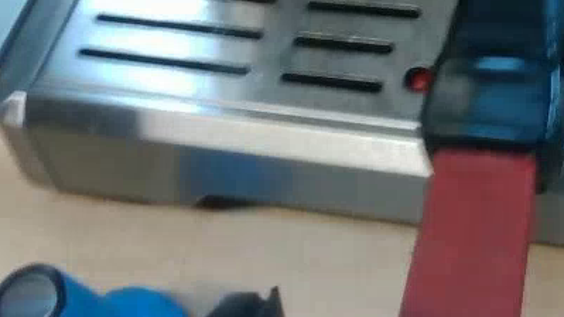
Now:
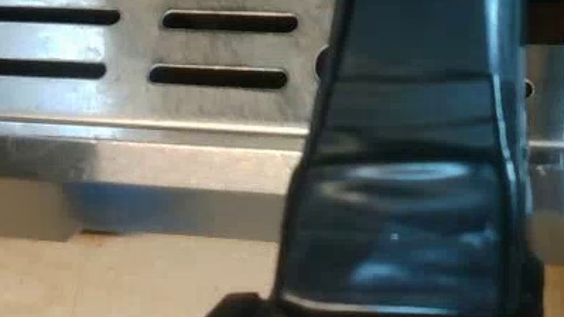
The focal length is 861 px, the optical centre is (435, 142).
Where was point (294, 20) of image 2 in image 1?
[391, 46]
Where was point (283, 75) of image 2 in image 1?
[379, 84]
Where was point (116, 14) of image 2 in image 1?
[260, 33]
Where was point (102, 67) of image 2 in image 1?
[246, 69]
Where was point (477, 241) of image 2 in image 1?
[535, 101]
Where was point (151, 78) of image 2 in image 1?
[282, 80]
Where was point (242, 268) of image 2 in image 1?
[321, 242]
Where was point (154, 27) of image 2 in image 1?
[288, 44]
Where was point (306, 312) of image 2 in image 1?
[438, 130]
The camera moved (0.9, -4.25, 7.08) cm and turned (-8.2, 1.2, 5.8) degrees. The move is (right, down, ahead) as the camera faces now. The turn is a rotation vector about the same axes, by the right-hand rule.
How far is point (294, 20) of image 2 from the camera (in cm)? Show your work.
Match in image 1: (391, 46)
Lens distortion: small
With the camera's turn undone = (391, 46) rotated by (8.2, -1.2, -5.8) degrees = (355, -76)
Shift in y = -76 - 20 = -96 px
Pixels from centre = -76 - 142 = -218 px
Depth = (focal length × move down - pixels from centre × move ahead) / shift = (861 × (-4.25) - (-218) × 7.08) / (-96) = (-3659.25 - (-1543.44)) / (-96) = -2115.81 / (-96) = 22.0 cm
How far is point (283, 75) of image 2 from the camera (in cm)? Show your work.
Match in image 1: (379, 84)
Lens distortion: small
With the camera's turn undone = (379, 84) rotated by (8.2, -1.2, -5.8) degrees = (348, -35)
Shift in y = -35 - 75 = -110 px
Pixels from centre = -35 - 142 = -177 px
Depth = (focal length × move down - pixels from centre × move ahead) / shift = (861 × (-4.25) - (-177) × 7.08) / (-110) = (-3659.25 - (-1253.16)) / (-110) = -2406.09 / (-110) = 21.9 cm
